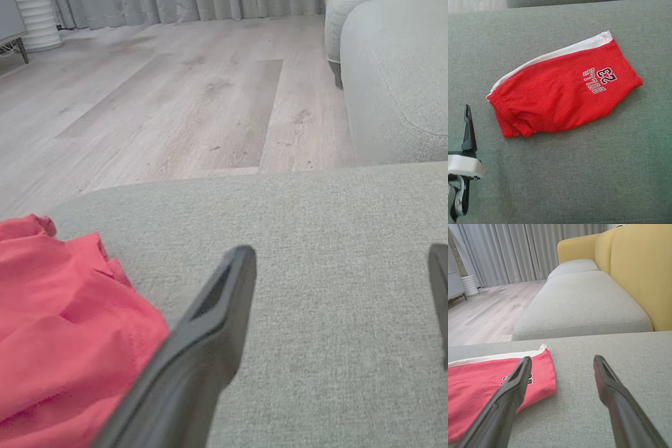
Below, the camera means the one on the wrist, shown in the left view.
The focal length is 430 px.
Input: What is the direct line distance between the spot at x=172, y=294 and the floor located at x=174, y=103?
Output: 165.2 cm
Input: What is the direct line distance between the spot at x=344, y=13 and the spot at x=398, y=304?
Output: 163.8 cm
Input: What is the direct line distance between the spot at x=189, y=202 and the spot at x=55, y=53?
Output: 297.8 cm
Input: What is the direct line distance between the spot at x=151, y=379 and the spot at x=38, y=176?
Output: 145.0 cm
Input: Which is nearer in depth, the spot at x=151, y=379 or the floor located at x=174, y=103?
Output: the spot at x=151, y=379
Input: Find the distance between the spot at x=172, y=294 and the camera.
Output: 26.3 cm
